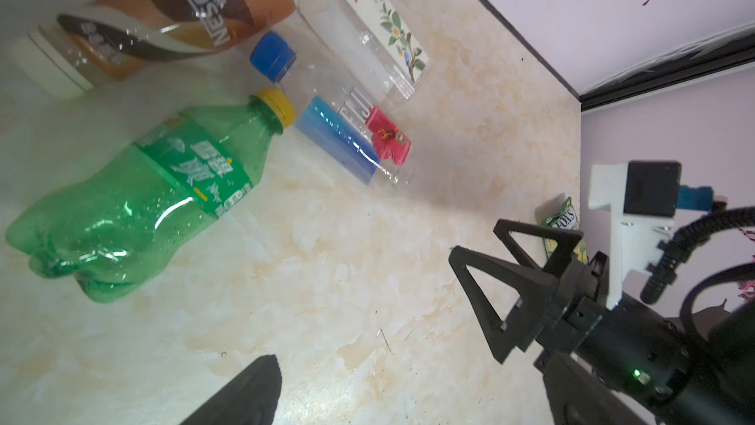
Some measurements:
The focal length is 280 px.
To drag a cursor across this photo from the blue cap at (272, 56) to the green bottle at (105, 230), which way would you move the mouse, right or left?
left
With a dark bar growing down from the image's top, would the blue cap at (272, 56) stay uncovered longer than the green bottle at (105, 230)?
no
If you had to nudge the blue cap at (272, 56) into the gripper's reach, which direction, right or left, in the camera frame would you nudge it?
right
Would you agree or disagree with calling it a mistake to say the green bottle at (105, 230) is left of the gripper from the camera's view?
disagree
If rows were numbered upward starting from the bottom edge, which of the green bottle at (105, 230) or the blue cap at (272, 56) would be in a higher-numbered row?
the blue cap
